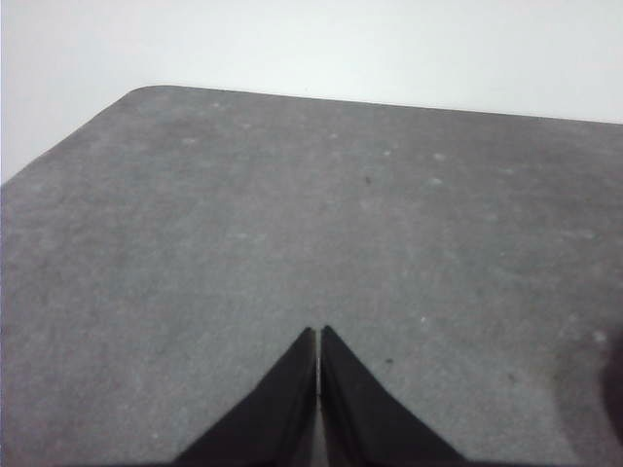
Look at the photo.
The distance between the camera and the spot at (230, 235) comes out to three hundred sixty-five millimetres.
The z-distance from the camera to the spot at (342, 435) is eighty-six millimetres.
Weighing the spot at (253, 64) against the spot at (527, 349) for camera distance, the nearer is the spot at (527, 349).
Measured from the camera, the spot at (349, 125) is six hundred eight millimetres away.
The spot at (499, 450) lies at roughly two hundred twenty-five millimetres from the camera.
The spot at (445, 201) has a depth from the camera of four hundred forty-seven millimetres.
